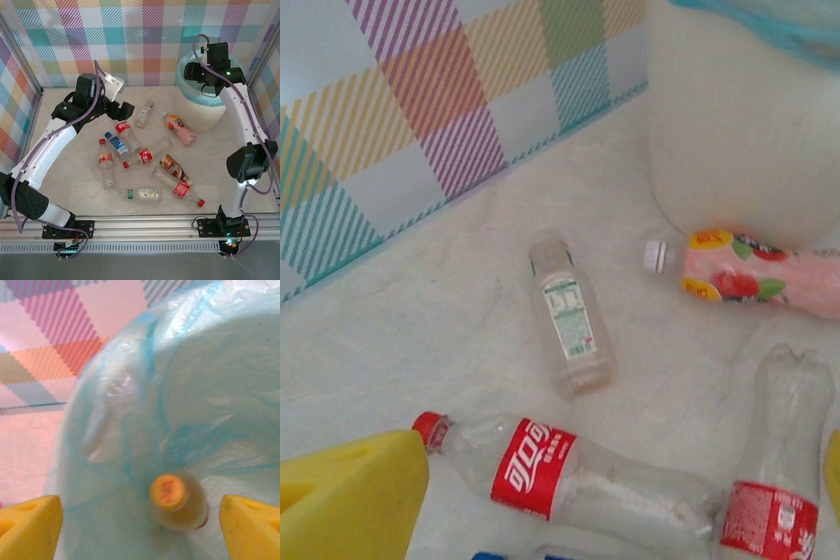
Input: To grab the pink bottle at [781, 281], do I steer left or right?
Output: right
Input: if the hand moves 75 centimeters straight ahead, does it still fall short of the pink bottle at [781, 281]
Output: no
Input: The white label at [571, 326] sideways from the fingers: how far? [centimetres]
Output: left: 4.3 centimeters
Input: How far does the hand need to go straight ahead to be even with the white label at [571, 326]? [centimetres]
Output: approximately 26.1 centimeters
